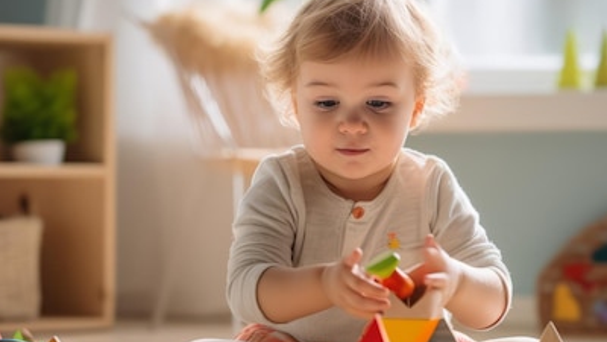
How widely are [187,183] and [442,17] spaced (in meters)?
0.76

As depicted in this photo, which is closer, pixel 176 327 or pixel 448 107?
pixel 448 107

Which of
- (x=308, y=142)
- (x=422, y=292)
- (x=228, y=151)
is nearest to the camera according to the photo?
(x=422, y=292)

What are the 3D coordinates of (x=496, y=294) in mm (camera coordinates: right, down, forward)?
(223, 142, 1584)

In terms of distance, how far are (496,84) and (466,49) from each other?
0.12 m

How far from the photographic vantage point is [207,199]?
3.48 m

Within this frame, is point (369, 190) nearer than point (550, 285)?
Yes

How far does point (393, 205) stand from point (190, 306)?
1841 millimetres

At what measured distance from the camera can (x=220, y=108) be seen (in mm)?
3072

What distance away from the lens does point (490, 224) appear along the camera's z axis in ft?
10.9

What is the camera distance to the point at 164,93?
136 inches

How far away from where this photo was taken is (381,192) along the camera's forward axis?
5.63 ft

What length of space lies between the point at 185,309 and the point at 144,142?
0.43m

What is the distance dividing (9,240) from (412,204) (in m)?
1.63

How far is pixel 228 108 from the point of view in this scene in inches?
121

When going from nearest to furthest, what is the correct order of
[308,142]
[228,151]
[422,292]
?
[422,292], [308,142], [228,151]

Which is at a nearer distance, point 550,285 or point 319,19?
point 319,19

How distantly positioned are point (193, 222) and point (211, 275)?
0.14m

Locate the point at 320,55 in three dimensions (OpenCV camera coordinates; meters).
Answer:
(0.02, -0.14, 1.62)

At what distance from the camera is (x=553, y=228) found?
3.29 meters

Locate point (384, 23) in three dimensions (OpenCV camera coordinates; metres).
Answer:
(0.10, -0.17, 1.63)

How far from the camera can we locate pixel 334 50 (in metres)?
1.61

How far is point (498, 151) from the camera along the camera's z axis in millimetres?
3322
